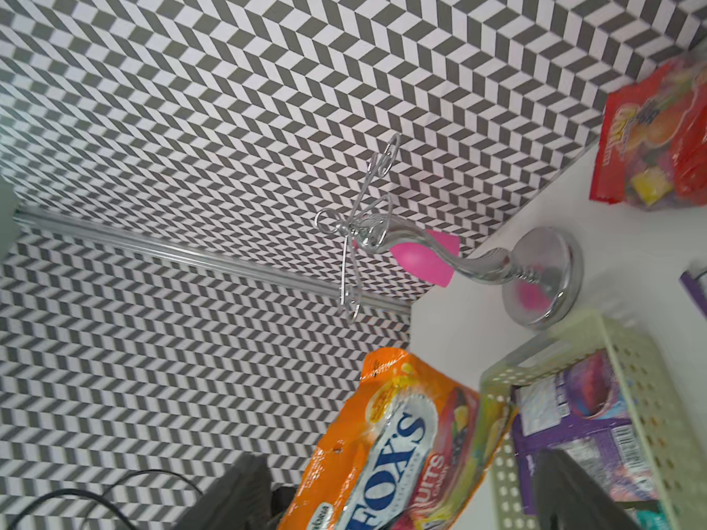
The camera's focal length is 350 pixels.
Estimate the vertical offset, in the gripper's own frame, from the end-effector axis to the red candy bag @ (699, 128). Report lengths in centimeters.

Up: 4.7 centimeters.

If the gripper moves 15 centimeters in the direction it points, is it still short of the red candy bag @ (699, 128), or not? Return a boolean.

True

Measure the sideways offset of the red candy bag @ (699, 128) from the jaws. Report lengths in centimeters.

Right: 27.3 centimeters.

